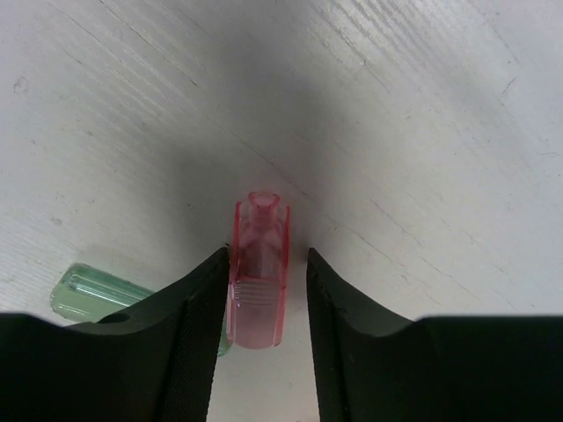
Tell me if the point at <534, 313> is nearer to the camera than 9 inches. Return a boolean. True
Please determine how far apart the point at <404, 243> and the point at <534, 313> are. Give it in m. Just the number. 0.087
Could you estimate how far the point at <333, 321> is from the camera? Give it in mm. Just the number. 78
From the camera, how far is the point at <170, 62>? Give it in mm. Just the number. 104
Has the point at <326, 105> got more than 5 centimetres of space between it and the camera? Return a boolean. True
